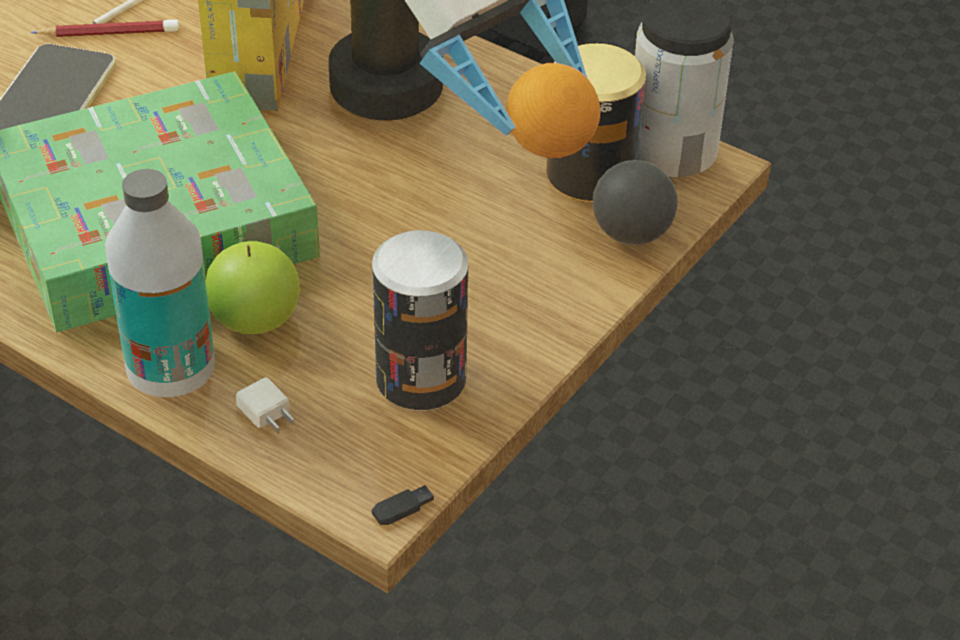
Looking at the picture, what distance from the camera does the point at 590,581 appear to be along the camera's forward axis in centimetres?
226.5

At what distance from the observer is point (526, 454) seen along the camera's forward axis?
2416 mm

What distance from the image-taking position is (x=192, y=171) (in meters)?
1.41

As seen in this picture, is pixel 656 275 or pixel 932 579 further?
pixel 932 579

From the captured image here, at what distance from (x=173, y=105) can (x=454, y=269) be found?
35.8 centimetres

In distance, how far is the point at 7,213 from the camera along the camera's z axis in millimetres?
1440

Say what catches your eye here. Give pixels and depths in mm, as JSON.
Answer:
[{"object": "pencil", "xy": [110, 28], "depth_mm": 1619}, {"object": "USB stick", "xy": [401, 505], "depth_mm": 1229}]

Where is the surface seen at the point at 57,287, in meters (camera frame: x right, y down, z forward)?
(-0.309, -0.024, 1.323)

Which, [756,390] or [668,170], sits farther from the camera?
[756,390]

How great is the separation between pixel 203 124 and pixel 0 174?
0.16 m

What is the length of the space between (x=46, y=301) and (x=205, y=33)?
28.4 centimetres

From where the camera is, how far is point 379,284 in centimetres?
123.0

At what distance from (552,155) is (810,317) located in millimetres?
1447

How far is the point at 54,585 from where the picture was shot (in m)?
2.25

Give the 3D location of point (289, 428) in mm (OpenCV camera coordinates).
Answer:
(-136, 77, 1287)

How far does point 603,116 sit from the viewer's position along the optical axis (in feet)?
4.61

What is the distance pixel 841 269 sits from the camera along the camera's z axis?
8.826 ft
